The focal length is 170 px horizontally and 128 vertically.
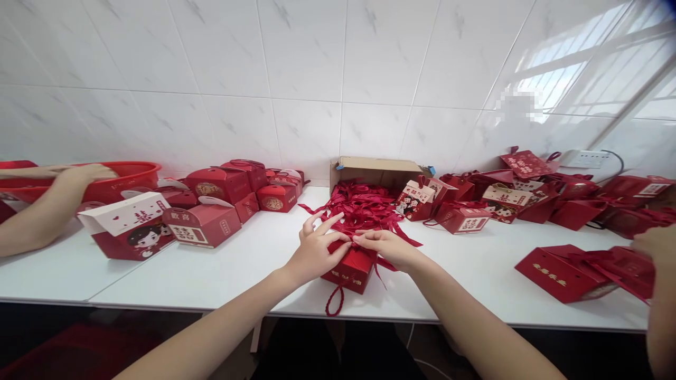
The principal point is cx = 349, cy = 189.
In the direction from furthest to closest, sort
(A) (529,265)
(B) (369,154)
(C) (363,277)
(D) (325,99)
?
(B) (369,154) → (D) (325,99) → (A) (529,265) → (C) (363,277)

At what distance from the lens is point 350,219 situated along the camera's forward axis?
0.52 metres

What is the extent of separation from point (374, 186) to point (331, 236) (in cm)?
43.6

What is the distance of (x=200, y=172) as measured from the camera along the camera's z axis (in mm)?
404

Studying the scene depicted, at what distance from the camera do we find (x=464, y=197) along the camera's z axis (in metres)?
0.56

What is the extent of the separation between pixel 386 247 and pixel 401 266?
0.141 feet

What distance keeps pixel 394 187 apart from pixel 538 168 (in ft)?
1.78

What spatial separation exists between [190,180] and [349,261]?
443 millimetres

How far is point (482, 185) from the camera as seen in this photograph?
0.75 meters

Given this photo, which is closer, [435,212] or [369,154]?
[435,212]

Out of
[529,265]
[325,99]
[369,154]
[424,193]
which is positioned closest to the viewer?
[529,265]

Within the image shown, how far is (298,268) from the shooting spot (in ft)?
0.77

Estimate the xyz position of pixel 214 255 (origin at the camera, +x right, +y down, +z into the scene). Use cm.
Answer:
(-30.1, 19.5, 37.4)

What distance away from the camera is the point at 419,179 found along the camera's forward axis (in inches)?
20.95

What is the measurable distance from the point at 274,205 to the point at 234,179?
6.52 inches

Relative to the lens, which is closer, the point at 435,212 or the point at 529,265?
the point at 529,265

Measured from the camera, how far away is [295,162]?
745 millimetres

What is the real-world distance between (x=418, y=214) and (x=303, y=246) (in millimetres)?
400

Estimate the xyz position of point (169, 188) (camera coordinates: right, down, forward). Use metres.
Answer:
(-0.544, -0.006, 0.506)

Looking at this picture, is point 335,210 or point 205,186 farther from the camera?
point 335,210

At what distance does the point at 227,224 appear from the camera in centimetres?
41.3

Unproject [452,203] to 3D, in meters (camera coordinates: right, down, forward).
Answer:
(0.316, 0.055, 0.509)

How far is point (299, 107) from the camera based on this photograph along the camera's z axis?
0.61m
